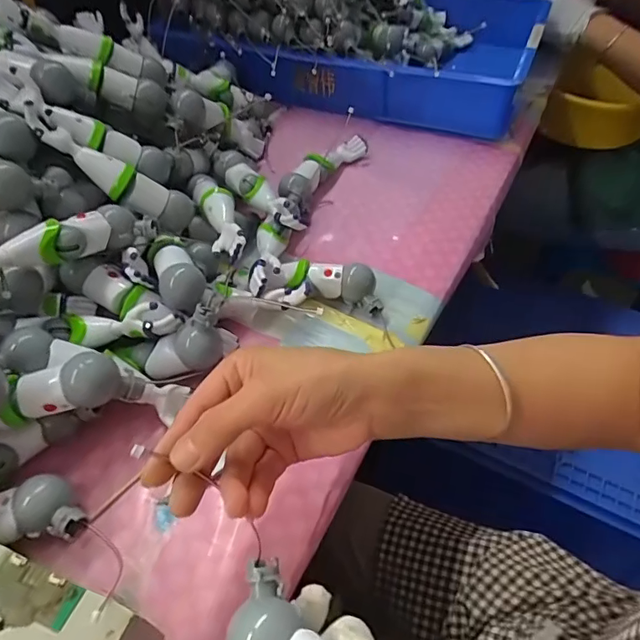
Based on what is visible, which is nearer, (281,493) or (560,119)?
(281,493)

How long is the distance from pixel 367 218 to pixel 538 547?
386 mm

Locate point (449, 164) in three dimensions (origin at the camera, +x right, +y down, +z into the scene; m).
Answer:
(0.163, -0.196, 0.608)

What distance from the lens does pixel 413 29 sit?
31.78 inches

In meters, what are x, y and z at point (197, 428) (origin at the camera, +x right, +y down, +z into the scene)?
(-0.062, 0.054, 0.242)

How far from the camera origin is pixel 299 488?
334mm

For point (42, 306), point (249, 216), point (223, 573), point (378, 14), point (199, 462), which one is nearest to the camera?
point (199, 462)

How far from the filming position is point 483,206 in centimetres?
55.8

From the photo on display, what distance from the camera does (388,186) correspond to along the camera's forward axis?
57.3cm

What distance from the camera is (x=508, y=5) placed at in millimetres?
824

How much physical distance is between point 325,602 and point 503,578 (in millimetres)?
287

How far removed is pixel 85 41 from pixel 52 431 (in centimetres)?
36.5

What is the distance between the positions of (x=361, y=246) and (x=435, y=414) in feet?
0.853

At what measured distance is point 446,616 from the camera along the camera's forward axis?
473 mm

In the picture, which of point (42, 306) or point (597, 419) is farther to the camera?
point (42, 306)

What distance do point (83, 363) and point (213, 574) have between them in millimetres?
158

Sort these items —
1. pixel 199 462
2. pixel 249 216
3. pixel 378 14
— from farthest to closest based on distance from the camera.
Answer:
pixel 378 14, pixel 249 216, pixel 199 462

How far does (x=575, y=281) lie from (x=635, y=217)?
0.692m

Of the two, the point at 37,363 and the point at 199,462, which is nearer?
the point at 199,462

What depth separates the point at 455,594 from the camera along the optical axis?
1.577ft

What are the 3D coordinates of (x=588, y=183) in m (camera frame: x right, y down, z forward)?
(0.478, -0.243, 0.859)

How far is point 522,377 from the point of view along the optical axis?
291 mm

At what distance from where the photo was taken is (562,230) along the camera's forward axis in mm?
895
